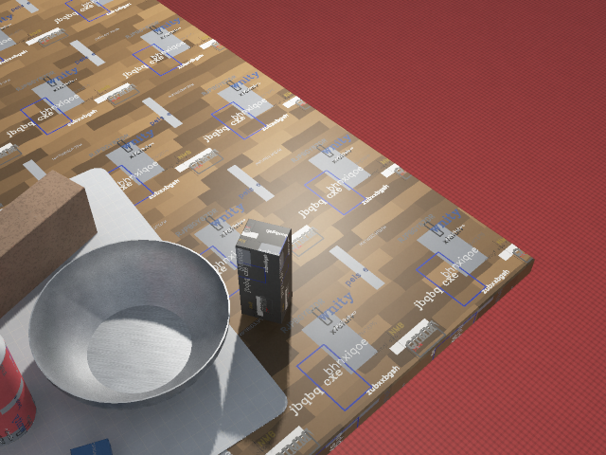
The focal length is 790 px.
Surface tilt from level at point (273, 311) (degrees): 90 degrees
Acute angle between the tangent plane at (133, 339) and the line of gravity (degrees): 90 degrees
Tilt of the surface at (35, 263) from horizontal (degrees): 90 degrees
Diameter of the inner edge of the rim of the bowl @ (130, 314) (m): 0.203 m
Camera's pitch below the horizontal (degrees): 48 degrees
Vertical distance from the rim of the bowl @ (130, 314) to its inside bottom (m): 0.062 m
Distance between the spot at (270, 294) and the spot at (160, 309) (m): 0.134 m
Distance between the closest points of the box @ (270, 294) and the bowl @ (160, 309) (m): 0.017 m
